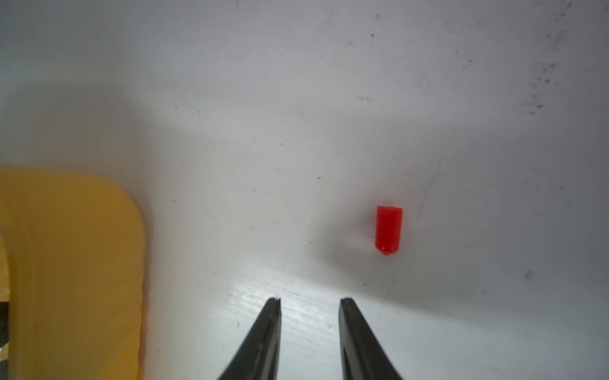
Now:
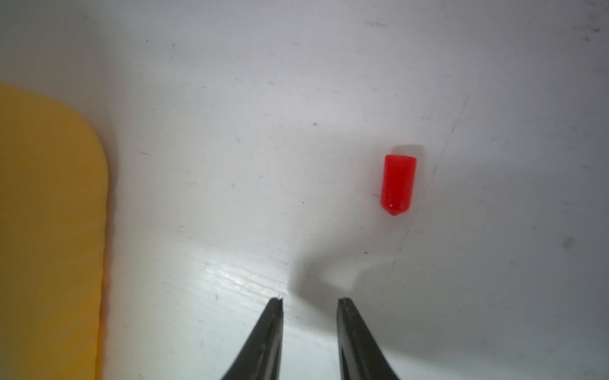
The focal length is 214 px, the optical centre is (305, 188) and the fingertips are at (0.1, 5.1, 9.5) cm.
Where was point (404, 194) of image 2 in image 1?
[394, 239]
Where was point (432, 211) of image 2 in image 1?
[417, 250]
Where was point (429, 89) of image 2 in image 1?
[411, 151]
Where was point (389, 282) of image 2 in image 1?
[384, 309]
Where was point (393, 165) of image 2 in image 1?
[383, 214]
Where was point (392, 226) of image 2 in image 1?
[385, 263]
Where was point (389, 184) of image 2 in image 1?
[381, 230]
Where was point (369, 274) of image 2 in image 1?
[368, 303]
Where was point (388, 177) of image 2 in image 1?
[380, 224]
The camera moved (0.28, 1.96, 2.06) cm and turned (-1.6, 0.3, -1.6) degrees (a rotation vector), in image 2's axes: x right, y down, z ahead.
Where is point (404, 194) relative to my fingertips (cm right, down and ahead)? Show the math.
Same point in image 1: (394, 239)
Lens distortion: small, but non-square pixels can throw off triangulation
Depth ≈ 8.9 cm
Right of the camera = (x - centre x) × depth / focal length = (404 - 305) × 8.9 / 214 = 4.1 cm
Down from the camera = (y - centre y) × depth / focal length = (194 - 188) × 8.9 / 214 = 0.2 cm
From the fingertips = (right, down, depth) - fingertips = (4.1, 0.2, 8.9) - (0.1, 5.1, 9.5) = (4.0, -4.9, -0.6) cm
Would closing now pinch that exact spot? no
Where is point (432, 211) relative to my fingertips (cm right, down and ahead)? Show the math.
Same point in image 1: (417, 250)
Lens distortion: small, but non-square pixels can throw off triangulation
Depth ≈ 9.4 cm
Right of the camera = (x - centre x) × depth / focal length = (432 - 305) × 9.4 / 214 = 5.6 cm
Down from the camera = (y - centre y) × depth / focal length = (211 - 188) × 9.4 / 214 = 1.0 cm
From the fingertips = (right, down, depth) - fingertips = (5.6, 1.0, 9.4) - (0.1, 5.1, 9.5) = (5.5, -4.1, -0.1) cm
Would closing now pinch that exact spot? no
